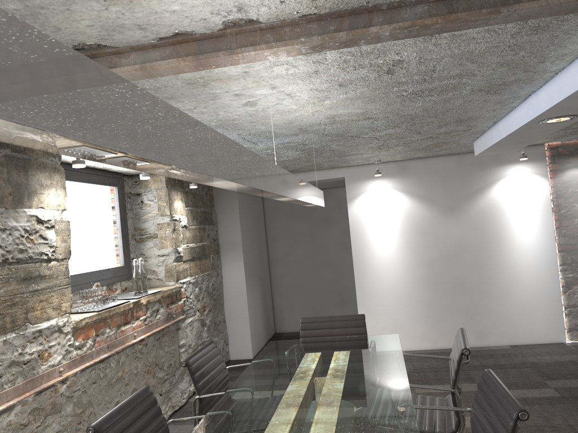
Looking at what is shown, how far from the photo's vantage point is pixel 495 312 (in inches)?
216

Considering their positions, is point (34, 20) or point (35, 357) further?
point (35, 357)

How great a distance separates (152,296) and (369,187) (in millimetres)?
2804

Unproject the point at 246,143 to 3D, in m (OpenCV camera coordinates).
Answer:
(-0.31, -0.53, 3.66)

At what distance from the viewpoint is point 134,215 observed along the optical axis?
4.73 m

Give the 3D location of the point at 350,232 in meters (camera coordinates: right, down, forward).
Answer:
(0.71, 0.19, 5.76)

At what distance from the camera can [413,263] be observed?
222 inches

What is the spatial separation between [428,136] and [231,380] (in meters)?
3.09

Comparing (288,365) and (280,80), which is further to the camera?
(288,365)

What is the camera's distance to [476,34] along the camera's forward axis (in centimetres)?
185

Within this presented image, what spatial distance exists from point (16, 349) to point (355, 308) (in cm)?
514

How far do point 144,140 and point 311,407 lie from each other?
1.74 m

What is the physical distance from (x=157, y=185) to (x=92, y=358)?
1952mm

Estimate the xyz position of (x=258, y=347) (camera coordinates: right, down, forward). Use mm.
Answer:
(-384, 1639, 6250)

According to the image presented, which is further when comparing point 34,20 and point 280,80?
point 280,80

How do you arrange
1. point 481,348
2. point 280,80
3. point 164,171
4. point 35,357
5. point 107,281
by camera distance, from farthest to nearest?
point 481,348 → point 107,281 → point 35,357 → point 280,80 → point 164,171

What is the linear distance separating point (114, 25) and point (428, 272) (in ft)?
15.6

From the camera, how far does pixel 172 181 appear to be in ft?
15.8

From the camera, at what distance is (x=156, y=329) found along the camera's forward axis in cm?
405

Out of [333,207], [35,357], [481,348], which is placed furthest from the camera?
[333,207]

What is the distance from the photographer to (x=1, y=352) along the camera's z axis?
246cm

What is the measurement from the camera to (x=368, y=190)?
5.73 meters

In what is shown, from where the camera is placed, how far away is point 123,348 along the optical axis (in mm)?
3467
